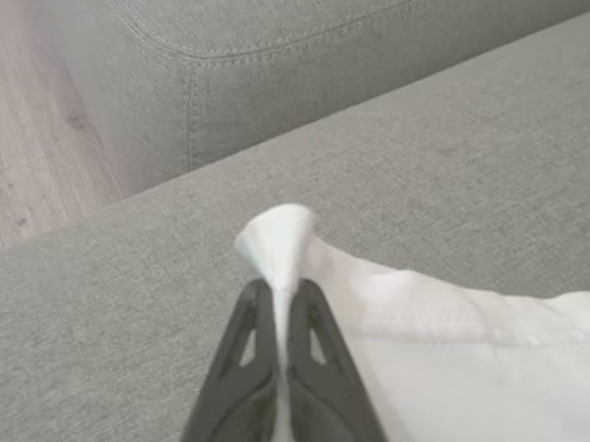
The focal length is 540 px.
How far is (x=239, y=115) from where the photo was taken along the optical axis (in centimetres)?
36.4

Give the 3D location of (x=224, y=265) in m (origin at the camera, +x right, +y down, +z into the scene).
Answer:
(-0.026, 0.017, 0.200)

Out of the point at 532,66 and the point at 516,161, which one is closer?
the point at 516,161

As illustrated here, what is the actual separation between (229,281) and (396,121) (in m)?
0.121

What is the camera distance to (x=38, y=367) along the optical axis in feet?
0.578

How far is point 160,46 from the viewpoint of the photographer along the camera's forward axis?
1.205 ft

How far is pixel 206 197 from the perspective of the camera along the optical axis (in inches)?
9.18

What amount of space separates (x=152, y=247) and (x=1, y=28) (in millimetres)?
960

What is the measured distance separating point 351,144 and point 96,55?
10.57 inches

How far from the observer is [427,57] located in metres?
0.400

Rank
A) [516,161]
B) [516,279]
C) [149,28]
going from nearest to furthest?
[516,279] < [516,161] < [149,28]

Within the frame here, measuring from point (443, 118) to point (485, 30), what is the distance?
0.646 feet

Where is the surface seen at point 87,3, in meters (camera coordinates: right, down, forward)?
(-0.163, -0.171, 0.425)

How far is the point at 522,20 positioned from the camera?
0.425 m

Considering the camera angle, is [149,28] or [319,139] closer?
[319,139]

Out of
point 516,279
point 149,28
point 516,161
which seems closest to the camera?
point 516,279

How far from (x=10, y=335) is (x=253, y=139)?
0.731ft

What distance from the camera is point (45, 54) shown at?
2.981 ft

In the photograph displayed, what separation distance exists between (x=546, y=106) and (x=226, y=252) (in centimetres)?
16.4

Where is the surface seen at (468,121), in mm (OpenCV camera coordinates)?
(80, -46, 254)

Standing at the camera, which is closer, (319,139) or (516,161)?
(516,161)

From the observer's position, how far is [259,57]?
1.166 feet

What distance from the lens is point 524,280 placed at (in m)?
0.184
